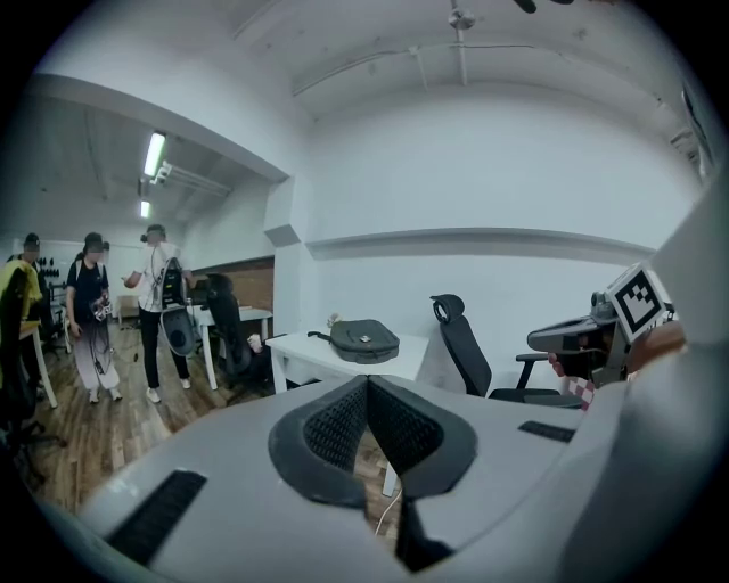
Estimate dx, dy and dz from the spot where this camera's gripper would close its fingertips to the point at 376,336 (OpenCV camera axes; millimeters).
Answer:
(49, 188, 775)

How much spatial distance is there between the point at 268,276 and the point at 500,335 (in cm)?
240.7

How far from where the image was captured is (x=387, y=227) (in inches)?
47.02

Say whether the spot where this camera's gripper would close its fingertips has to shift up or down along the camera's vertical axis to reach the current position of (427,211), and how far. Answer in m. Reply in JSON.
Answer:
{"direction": "up", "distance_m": 0.602}

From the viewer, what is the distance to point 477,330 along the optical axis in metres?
1.084

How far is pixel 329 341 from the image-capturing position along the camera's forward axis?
89.5 centimetres

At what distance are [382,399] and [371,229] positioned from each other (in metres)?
1.266

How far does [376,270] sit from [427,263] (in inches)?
16.13

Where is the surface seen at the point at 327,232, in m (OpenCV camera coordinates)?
(-0.324, -0.493, 1.398)

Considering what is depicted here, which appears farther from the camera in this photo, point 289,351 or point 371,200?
point 371,200

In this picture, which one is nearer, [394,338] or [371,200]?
[394,338]

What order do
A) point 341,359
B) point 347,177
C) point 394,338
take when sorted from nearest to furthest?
1. point 341,359
2. point 394,338
3. point 347,177

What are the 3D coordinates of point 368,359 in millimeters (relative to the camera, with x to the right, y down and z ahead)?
(11, 275, 662)

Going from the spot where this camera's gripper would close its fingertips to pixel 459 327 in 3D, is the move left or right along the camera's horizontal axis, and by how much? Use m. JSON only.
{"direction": "right", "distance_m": 0.508}

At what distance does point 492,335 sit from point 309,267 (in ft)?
5.337

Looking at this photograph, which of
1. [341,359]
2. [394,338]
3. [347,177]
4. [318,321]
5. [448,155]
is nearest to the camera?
[341,359]

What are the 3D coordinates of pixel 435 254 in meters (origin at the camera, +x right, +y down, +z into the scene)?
(0.520, -0.271, 1.213)

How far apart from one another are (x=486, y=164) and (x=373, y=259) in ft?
3.729

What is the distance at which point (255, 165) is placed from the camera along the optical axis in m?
1.145

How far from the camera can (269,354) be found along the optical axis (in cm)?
133.4

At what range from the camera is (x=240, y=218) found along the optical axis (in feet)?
6.757

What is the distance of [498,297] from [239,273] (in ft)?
10.046

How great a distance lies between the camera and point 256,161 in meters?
1.090

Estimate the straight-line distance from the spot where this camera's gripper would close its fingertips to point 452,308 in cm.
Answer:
83.4

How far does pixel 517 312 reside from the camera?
3.188ft

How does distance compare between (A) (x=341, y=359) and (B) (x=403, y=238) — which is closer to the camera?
(A) (x=341, y=359)

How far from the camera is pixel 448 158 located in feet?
3.316
